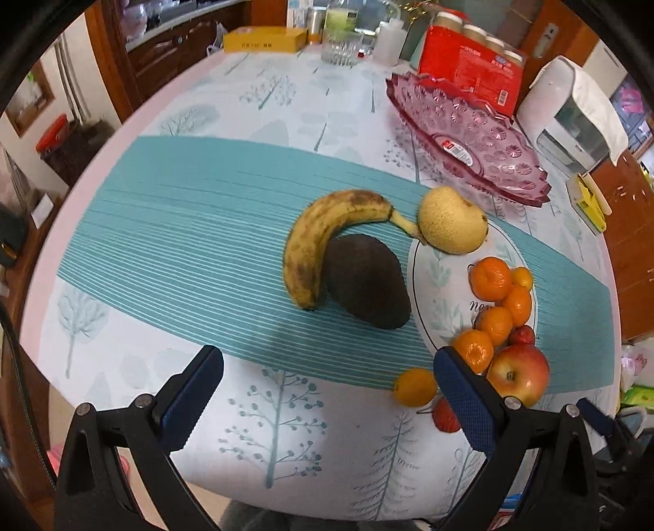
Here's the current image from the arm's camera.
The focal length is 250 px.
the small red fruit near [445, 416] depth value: 163 millimeters
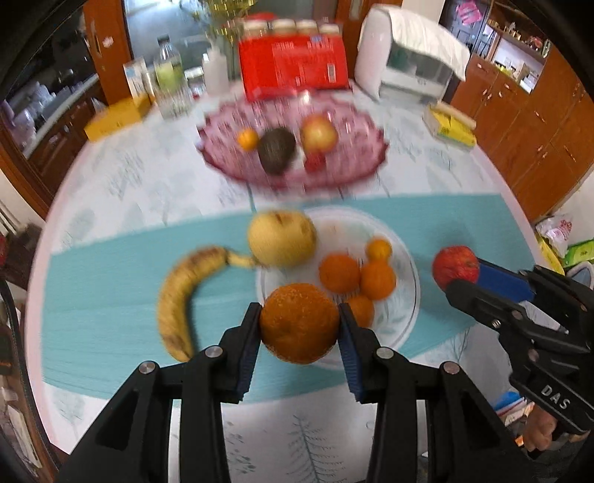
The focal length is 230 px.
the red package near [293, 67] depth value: 392 millimeters
